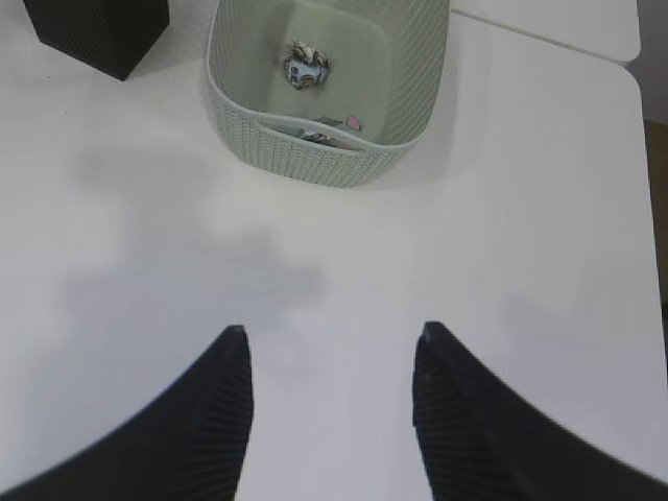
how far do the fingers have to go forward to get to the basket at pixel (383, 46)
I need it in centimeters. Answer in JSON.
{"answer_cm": 38.8}
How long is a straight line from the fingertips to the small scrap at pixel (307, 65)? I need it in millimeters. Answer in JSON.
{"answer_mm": 342}
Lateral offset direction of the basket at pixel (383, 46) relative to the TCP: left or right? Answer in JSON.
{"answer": "right"}
